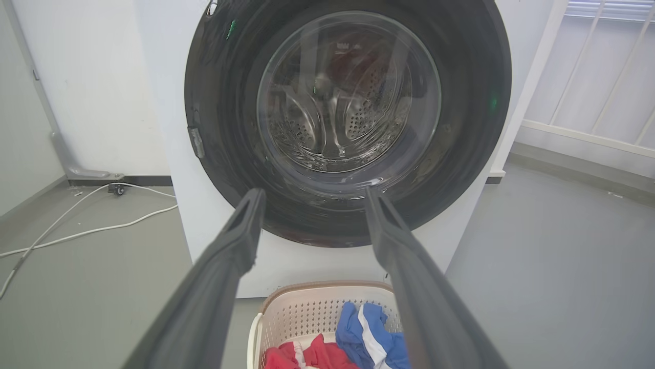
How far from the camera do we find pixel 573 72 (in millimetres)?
1443

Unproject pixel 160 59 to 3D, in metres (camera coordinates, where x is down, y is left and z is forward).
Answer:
(-0.167, 0.235, 0.347)

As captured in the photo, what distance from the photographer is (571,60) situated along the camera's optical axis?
57.01 inches

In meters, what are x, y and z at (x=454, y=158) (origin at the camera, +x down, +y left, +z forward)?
(-0.032, -0.226, 0.437)

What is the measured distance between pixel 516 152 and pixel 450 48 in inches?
64.41

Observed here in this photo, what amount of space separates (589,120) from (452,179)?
180.9 cm

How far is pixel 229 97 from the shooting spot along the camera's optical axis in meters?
0.37

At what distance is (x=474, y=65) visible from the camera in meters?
0.36

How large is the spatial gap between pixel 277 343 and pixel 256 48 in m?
0.55

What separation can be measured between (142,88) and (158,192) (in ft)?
1.37

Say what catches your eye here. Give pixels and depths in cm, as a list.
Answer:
- washing machine door [348,118]: 46.3 cm
- small grey catch [196,141]: 37.6 cm

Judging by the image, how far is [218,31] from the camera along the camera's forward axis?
0.32 metres

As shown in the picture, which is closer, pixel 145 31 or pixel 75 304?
pixel 145 31

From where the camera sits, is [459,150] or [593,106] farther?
[593,106]

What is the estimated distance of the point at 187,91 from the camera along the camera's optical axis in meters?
0.35

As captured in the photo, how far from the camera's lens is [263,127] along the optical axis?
0.43m

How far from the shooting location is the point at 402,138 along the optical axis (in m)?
0.49

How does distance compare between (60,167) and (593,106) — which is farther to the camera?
(593,106)
